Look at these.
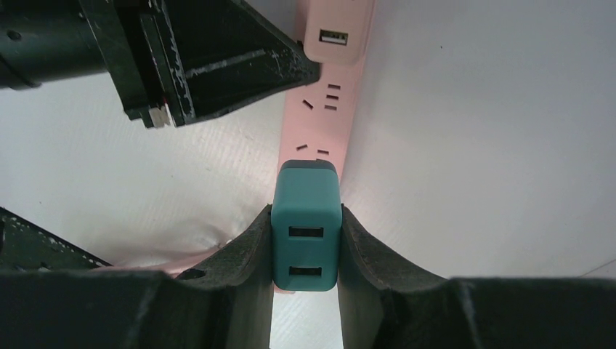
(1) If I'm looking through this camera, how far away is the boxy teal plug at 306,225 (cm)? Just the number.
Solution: 12
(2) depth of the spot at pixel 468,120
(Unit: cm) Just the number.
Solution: 21
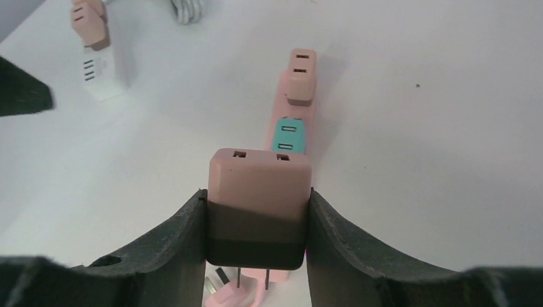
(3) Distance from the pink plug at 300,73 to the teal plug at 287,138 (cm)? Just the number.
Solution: 7
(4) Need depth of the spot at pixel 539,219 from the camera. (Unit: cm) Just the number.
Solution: 29
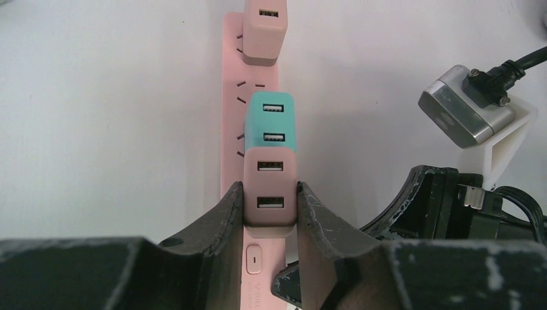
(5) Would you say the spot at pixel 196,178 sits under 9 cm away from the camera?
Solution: No
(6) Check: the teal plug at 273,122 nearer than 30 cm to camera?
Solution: Yes
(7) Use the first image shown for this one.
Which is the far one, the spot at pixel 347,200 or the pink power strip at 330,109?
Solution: spot at pixel 347,200
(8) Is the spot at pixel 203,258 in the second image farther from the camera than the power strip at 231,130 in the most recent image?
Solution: No
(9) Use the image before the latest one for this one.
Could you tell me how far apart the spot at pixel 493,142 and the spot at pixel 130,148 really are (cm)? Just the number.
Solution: 40
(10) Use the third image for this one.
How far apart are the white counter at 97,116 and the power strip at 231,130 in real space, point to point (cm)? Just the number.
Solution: 11
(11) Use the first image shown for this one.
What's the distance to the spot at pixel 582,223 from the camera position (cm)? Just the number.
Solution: 23
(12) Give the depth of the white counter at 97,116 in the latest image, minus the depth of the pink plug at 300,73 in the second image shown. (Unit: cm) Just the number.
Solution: -10
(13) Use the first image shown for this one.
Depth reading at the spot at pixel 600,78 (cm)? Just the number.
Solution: 19
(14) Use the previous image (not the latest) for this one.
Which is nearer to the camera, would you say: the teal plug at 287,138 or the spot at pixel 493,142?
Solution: teal plug at 287,138
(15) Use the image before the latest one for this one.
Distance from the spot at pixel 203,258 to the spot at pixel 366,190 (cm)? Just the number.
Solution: 24
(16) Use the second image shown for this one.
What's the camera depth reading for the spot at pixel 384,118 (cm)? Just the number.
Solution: 36
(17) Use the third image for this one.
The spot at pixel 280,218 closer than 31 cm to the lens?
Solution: Yes
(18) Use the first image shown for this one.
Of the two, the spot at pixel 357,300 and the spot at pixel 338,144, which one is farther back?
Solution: spot at pixel 338,144
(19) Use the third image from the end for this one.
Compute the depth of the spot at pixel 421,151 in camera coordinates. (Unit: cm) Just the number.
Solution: 22
